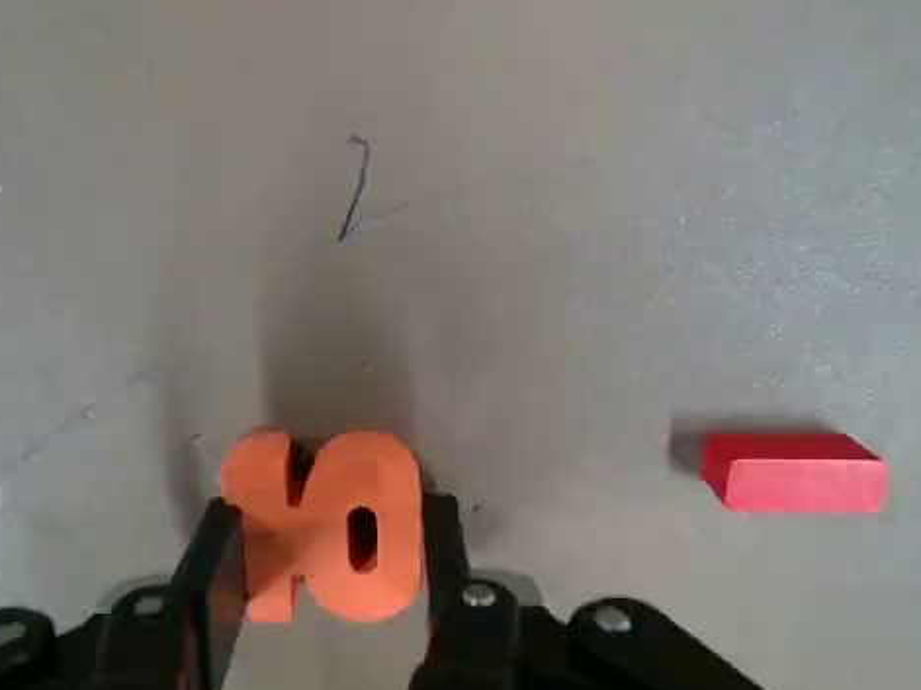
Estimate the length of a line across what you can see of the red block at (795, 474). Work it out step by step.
True size ≈ 1.5 cm
Edge pixels: (795, 434), (795, 513)
Size in the image = 513 - 434 = 79 px
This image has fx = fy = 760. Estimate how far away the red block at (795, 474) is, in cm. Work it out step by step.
Distance from the camera = focal length × true size / size in the image = 760 × 1.5 / 79 = 14.4 cm
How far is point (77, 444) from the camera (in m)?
0.160
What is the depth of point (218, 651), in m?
0.118
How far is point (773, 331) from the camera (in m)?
0.154
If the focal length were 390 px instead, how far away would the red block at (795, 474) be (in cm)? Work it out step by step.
Distance from the camera = focal length × true size / size in the image = 390 × 1.5 / 79 = 7.4 cm
